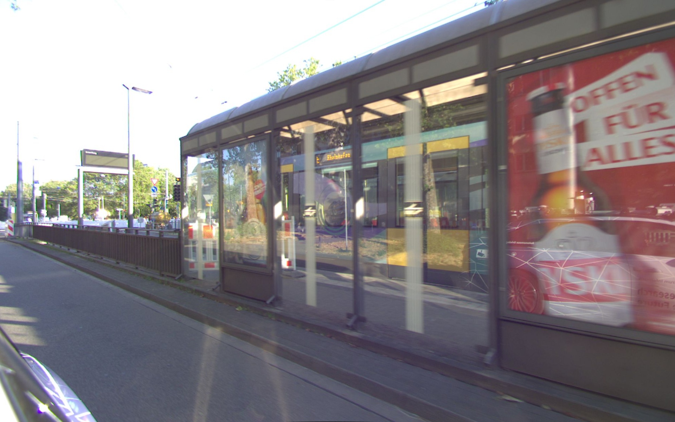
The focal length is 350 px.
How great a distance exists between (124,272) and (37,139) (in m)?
25.5

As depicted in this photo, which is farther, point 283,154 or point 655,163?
point 283,154

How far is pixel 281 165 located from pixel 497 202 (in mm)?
2651

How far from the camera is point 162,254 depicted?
699cm

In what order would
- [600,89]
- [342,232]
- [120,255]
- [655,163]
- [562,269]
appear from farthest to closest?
[120,255] → [342,232] → [562,269] → [600,89] → [655,163]

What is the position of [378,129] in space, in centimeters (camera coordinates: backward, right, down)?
(-531, 70, -118)

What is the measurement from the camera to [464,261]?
18.0ft

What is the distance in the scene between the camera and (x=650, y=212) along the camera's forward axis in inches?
82.8

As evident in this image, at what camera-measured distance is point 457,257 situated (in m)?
5.56

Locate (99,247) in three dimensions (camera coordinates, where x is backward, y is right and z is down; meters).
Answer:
(-10.01, -6.64, 1.04)

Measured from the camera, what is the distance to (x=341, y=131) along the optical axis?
5858 mm

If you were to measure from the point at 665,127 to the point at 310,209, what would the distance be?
3.04 meters

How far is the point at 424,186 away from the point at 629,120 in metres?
1.43

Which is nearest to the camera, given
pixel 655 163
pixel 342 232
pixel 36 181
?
pixel 655 163

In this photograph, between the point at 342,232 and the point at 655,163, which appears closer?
the point at 655,163

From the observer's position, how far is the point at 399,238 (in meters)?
6.31

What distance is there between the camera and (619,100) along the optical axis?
2.20 metres

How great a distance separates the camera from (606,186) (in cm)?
223

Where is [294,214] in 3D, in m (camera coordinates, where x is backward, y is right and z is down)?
(-4.49, -0.49, 0.06)

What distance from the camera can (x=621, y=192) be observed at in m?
2.20

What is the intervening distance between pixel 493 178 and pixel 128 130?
902 centimetres

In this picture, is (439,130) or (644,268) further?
(439,130)

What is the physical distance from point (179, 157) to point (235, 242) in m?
2.23
